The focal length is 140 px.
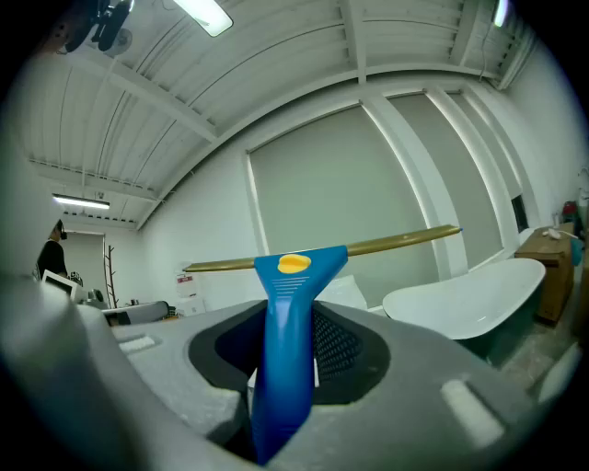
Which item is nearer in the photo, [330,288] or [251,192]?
[330,288]

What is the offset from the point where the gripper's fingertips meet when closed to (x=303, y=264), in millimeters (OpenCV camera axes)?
(15, -29, 7)

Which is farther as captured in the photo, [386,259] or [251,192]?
[251,192]

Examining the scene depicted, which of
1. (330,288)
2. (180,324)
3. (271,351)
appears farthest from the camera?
(330,288)

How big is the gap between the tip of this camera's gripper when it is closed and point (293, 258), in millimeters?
36

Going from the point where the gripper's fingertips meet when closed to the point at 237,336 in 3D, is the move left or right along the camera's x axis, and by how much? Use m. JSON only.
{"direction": "left", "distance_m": 0.024}

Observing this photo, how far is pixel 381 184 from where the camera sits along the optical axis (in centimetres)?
110.5

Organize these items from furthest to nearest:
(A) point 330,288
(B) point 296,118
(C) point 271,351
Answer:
(B) point 296,118
(A) point 330,288
(C) point 271,351

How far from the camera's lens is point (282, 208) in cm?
142.2

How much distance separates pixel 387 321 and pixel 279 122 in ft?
6.064

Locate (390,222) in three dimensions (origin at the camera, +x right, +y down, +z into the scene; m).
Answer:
(0.842, -0.113, 1.067)

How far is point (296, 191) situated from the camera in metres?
1.378

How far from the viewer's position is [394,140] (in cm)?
100.0

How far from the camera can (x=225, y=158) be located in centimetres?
157.8

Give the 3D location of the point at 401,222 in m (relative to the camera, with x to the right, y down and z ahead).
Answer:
(0.939, -0.114, 1.033)

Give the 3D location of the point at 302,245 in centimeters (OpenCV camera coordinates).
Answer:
(8.0, 9.6, 132.4)

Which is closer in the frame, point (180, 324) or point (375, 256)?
point (180, 324)

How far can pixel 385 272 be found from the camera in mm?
1059

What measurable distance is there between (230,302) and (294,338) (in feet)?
5.537

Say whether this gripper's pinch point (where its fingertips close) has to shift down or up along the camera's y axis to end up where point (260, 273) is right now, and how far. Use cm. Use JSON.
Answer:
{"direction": "up", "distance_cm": 2.0}

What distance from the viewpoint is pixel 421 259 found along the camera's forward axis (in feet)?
3.122

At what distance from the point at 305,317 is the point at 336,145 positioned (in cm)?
159.1

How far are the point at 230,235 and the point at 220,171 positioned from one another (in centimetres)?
88.2

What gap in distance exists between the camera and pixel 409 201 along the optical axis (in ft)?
3.327

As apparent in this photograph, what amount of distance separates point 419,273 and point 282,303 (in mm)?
1424

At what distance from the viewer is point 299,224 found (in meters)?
1.347

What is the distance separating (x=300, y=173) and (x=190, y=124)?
140.3 cm
